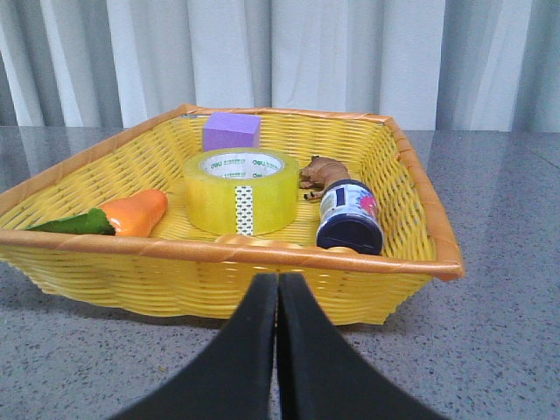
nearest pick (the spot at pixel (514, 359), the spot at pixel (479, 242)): The spot at pixel (514, 359).
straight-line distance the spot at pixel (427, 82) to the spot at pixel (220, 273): 23 in.
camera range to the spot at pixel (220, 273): 9 in.
